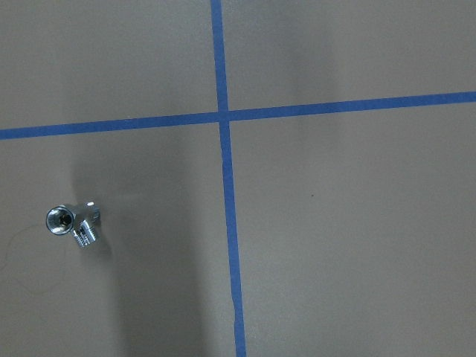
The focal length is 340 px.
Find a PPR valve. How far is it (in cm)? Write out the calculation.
Location: (65, 219)
Endpoints: (48, 227), (93, 224)
Size in pixels = sqrt((93 - 48)^2 + (227 - 224)^2) = 45 px
True size ≈ 3.9 cm
Distance = focal length * true size / size in pixels = 340 * 3.9 / 45 = 29.5 cm
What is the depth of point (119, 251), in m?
0.346
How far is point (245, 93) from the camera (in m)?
0.337
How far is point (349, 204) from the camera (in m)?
0.341
